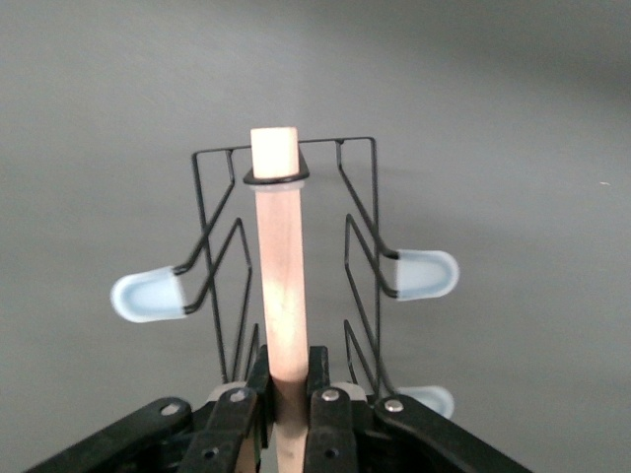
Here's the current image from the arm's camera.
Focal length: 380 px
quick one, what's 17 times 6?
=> 102
How far does the camera sit from the handle at <280, 256>?
=> From where the picture was taken, the handle at <280, 256> is about 12 centimeters away.
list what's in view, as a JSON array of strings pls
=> ["black gripper", "light wooden stick", "black wire rack with translucent white tips", "grey surface"]
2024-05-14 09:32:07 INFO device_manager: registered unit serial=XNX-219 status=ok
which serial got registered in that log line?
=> The registered serial is XNX-219.
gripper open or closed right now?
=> Closed on something
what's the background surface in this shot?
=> It's a plain, smooth grey surface.
